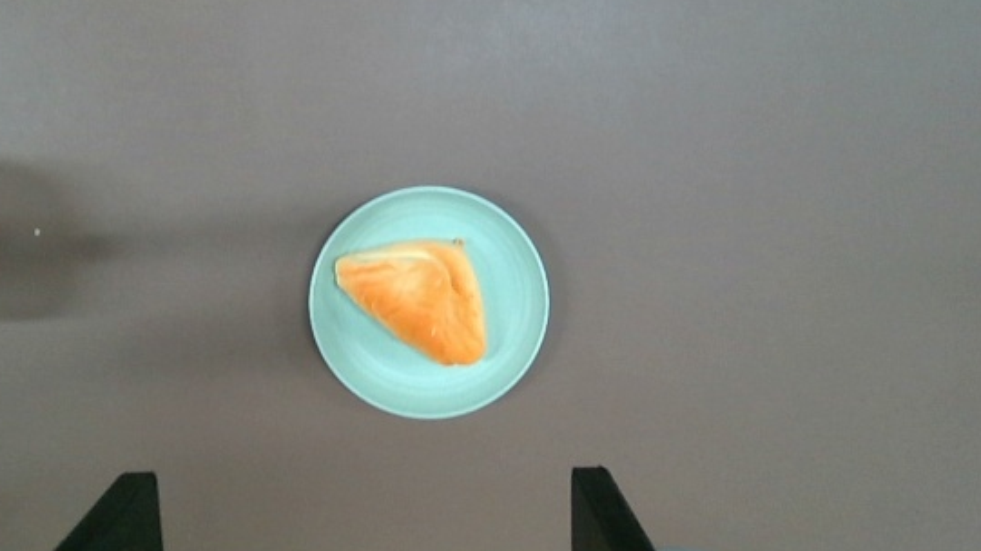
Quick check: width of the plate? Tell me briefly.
20.1cm

